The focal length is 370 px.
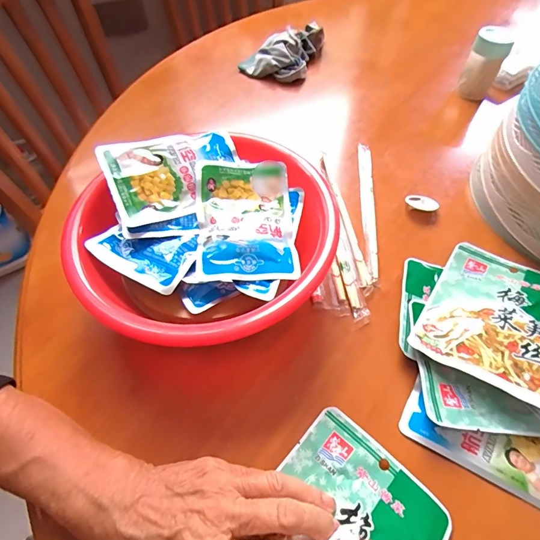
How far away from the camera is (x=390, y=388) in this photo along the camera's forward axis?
0.303m

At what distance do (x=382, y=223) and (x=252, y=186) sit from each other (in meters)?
0.152

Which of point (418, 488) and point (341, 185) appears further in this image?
point (341, 185)

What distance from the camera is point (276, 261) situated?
0.315 metres

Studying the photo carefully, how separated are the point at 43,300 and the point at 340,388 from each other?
0.984 ft

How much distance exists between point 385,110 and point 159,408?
501 mm

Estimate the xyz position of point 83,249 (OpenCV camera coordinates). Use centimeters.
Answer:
(-15.7, -1.7, 30.8)

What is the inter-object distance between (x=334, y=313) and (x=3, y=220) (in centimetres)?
117.8

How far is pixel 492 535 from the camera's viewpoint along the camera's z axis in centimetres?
24.7

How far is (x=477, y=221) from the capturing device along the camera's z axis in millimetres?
413

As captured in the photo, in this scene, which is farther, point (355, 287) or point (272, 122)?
point (272, 122)

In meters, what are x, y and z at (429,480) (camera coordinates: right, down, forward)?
(0.117, 0.154, 0.267)

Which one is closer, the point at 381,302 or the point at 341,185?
the point at 381,302

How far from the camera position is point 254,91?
1.875ft

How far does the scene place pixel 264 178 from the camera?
0.360 m

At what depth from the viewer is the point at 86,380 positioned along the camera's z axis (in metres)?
0.310

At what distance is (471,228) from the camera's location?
40.8 centimetres

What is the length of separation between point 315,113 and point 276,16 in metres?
0.335

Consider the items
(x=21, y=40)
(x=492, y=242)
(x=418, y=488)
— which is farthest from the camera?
(x=21, y=40)

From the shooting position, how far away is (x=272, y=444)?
281 millimetres

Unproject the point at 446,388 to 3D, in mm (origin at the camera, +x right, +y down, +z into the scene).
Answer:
(139, 94, 288)

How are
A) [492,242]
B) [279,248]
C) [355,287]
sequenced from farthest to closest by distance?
[492,242] → [355,287] → [279,248]

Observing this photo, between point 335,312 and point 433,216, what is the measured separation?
175mm
